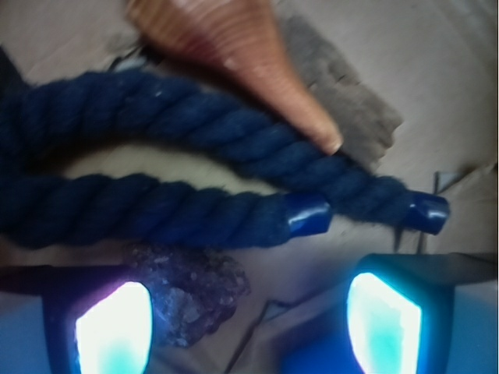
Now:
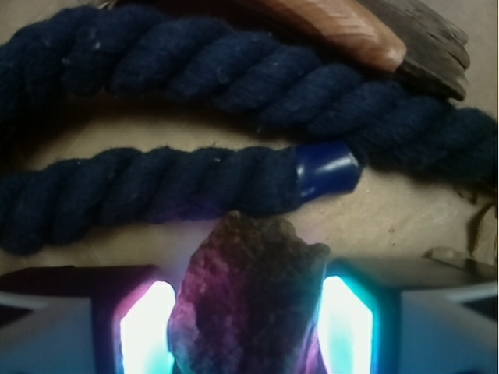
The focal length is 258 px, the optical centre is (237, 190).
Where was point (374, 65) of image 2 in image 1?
[320, 149]
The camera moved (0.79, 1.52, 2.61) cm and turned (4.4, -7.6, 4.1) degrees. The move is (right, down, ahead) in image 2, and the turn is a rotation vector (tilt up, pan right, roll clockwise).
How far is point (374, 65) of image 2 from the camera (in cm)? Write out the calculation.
In image 1: (320, 149)
Lens distortion: too large to triangulate
Depth by eye ≈ 4.7 cm
